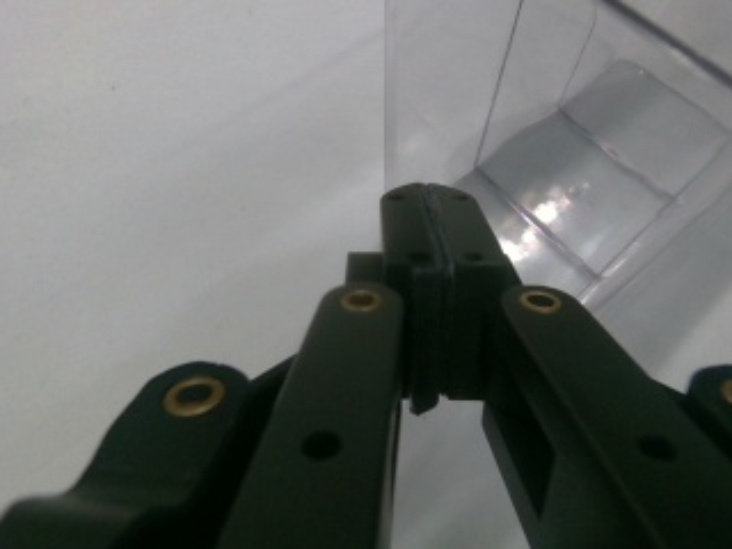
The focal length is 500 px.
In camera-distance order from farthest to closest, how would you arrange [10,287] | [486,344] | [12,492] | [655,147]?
[655,147]
[10,287]
[12,492]
[486,344]

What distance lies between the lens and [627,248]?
0.152 meters

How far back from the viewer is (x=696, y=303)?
0.466ft

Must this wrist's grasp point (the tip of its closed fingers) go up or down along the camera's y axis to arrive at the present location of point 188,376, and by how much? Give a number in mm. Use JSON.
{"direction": "down", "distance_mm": 18}

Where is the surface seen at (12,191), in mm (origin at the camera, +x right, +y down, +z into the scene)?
(-114, -27, 165)

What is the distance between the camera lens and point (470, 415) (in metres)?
0.130

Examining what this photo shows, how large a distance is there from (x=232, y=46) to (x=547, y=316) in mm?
169

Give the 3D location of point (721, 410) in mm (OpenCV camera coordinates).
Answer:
(45, 17, 60)

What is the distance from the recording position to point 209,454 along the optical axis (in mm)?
56

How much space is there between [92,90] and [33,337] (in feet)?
0.309

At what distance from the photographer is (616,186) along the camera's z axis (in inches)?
6.42

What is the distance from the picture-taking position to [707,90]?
18.1cm

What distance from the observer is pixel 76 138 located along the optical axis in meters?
0.175

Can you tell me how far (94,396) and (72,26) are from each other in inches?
5.95

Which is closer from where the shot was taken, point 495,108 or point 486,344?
point 486,344

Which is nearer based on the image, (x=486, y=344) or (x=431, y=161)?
(x=486, y=344)

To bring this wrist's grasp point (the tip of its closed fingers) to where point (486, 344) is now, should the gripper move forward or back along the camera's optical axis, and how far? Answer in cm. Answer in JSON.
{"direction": "back", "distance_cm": 2.0}

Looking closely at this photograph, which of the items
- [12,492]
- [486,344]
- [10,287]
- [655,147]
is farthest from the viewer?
[655,147]

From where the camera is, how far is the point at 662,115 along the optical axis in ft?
0.579

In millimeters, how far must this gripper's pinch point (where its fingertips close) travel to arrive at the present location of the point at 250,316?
59

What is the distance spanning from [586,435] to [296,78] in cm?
16.6

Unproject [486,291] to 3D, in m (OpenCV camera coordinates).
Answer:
(0.022, 0.003, 0.089)

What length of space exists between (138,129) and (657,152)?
0.182 meters

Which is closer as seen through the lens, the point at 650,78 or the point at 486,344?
the point at 486,344

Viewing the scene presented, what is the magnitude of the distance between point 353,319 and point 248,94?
133 millimetres

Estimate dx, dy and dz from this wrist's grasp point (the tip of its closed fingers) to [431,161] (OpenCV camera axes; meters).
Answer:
(0.013, -0.034, 0.062)

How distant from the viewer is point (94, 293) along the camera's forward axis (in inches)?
5.85
